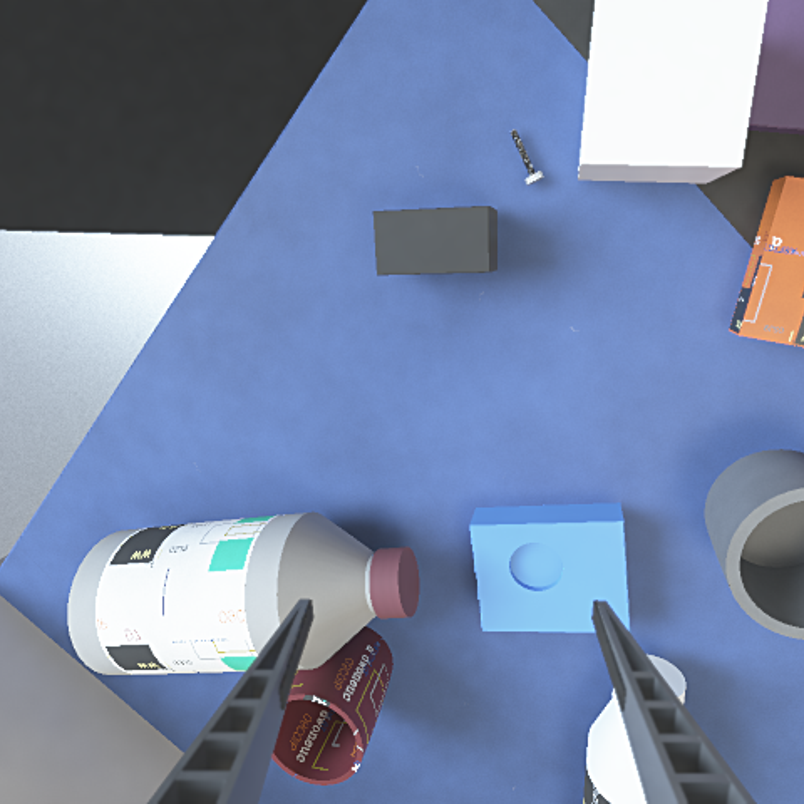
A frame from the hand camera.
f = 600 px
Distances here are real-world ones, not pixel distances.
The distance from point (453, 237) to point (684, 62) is 94 mm.
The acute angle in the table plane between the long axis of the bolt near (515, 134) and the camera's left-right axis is 62 deg.
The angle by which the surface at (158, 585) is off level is 38 deg.
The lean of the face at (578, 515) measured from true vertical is 1 deg.
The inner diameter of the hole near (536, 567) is 24 mm.
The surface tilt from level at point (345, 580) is 50 deg.
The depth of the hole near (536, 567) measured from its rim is 3 mm.
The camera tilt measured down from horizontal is 69 deg.
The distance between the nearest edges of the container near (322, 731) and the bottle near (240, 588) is 4 mm.
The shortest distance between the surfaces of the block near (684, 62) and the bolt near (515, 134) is 14 mm.
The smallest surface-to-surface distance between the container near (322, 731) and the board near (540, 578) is 59 mm.
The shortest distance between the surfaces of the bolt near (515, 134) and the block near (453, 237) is 16 mm.
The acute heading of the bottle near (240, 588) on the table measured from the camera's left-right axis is 12 deg.
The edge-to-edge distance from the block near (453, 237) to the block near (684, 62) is 34 mm.
